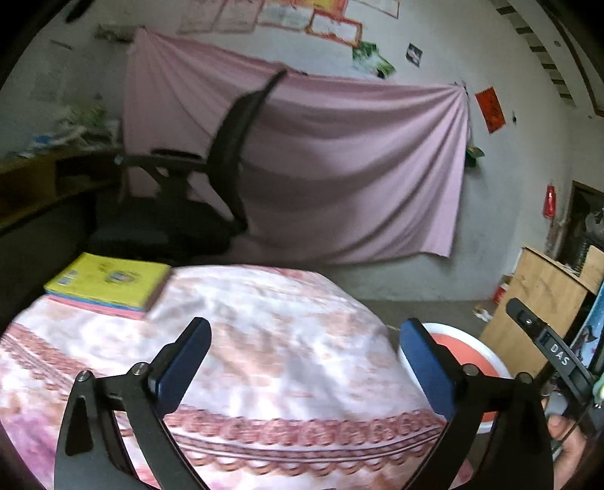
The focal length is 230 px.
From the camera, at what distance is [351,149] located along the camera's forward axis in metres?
1.010

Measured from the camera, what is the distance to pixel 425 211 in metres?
1.193

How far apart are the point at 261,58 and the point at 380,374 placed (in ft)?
4.062

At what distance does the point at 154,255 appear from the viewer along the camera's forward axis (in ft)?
1.555

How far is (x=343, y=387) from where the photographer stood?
218 mm

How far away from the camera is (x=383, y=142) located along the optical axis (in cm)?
101.9

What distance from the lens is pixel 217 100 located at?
2.576 feet

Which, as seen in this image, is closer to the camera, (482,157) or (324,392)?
(324,392)

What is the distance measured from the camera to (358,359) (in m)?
0.262

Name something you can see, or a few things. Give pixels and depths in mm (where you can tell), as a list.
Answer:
- black office chair [204,181]
- pink sheet [339,169]: 1030 mm
- yellow cover [110,283]: 260 mm

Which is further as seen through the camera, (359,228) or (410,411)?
(359,228)

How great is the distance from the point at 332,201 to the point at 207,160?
2.007 feet

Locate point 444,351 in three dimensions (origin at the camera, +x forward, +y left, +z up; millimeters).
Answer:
(76, -57, -39)

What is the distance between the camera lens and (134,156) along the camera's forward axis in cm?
33.5

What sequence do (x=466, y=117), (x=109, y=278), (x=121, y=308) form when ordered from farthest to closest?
(x=466, y=117) > (x=109, y=278) > (x=121, y=308)

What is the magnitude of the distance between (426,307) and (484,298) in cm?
96.2

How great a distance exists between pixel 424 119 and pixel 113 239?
146.5cm

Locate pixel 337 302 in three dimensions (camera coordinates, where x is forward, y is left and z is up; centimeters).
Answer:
(36.8, -5.6, -7.8)
